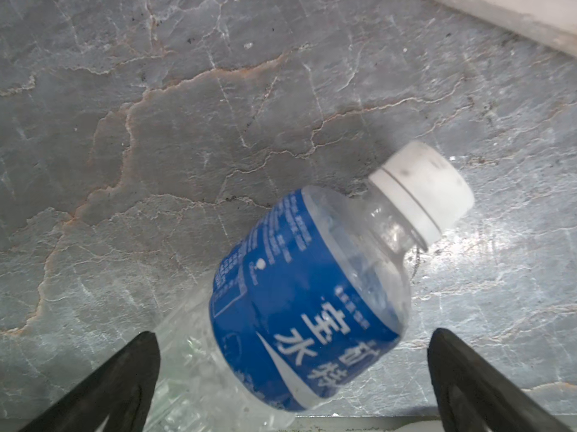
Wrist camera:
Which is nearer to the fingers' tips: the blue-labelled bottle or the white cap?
The blue-labelled bottle.

